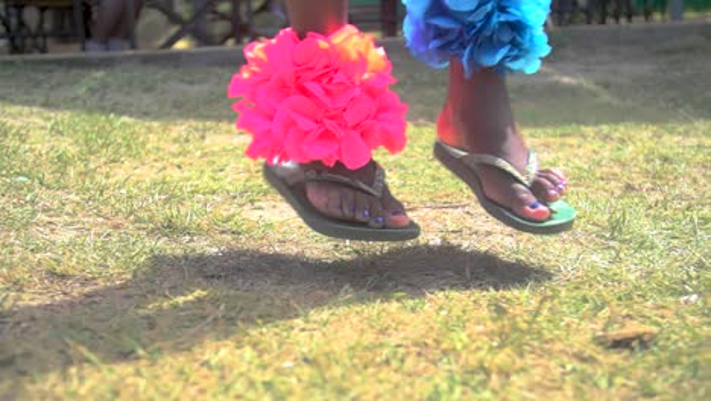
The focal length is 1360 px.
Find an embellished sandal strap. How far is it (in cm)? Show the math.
Location: (339, 179)
Endpoints: (286, 175), (383, 184)
Span in the image = sqrt((383 - 286)**2 + (184 - 175)**2) = 97 px
Actual span ~ 13.7 cm
Distance = focal length * actual span / span in the image = 1360 * 13.7 / 97 = 192.1 cm
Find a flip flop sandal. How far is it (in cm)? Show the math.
Location: (324, 224)
Endpoints: (263, 172), (415, 237)
Span in the image = sqrt((415 - 263)**2 + (237 - 172)**2) = 165 px
Actual span ~ 23.1 cm
Distance = focal length * actual span / span in the image = 1360 * 23.1 / 165 = 190.4 cm
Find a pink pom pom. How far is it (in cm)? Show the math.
Location: (318, 99)
Endpoints: (228, 87), (406, 110)
Span in the image = sqrt((406 - 228)**2 + (110 - 87)**2) = 179 px
Actual span ~ 24.3 cm
Distance = focal length * actual span / span in the image = 1360 * 24.3 / 179 = 184.6 cm
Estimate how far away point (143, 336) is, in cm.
161.7
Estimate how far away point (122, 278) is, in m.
1.823
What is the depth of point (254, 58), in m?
1.887
